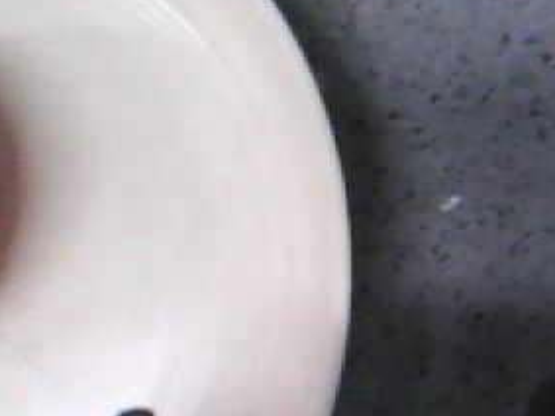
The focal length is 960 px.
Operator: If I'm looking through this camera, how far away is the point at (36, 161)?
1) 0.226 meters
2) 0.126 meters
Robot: 1)
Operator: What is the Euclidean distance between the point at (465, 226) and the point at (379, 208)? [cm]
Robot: 1.9 centimeters
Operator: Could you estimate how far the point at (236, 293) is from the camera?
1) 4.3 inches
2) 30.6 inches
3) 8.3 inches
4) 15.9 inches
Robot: 3)
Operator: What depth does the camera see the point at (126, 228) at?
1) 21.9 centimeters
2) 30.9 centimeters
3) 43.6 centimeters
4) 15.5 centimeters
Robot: 1)
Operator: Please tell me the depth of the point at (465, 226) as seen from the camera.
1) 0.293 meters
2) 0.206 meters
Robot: 2)
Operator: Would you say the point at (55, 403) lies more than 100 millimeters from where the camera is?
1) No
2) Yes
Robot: 2)
